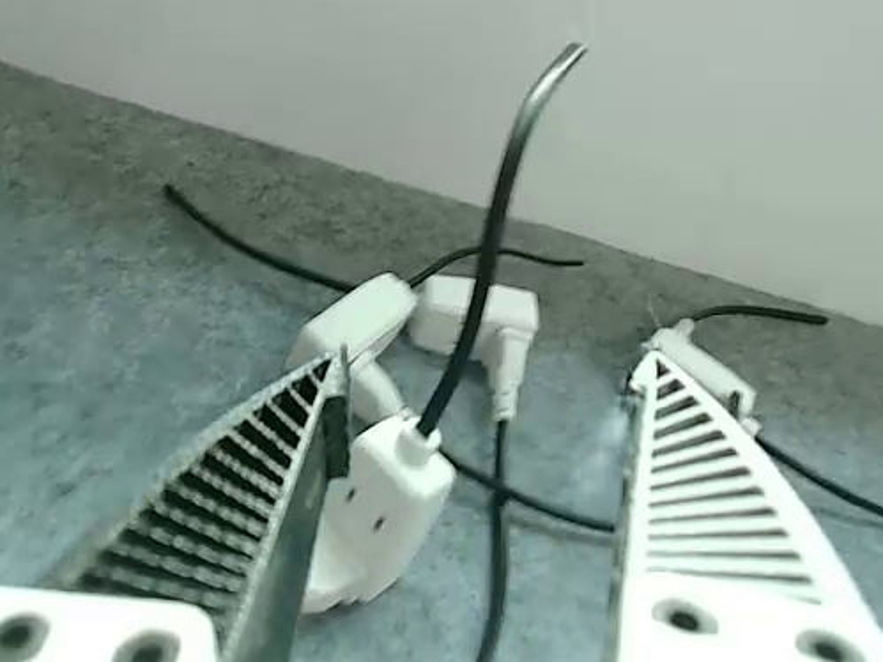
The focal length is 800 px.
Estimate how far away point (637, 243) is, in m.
0.466
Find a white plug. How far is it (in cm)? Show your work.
Pixel: (383, 512)
Opposite edges: (325, 610), (420, 434)
Span in the image = √((420 − 325)² + (610 − 434)²) = 200 px
Physical span ≈ 6.2 cm
Depth = focal length × physical span ÷ span in the image = 800 × 6.2 ÷ 200 = 24.8 cm
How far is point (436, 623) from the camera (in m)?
0.252
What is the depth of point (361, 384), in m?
0.294
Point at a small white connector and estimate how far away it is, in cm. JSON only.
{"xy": [508, 330], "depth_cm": 33.6}
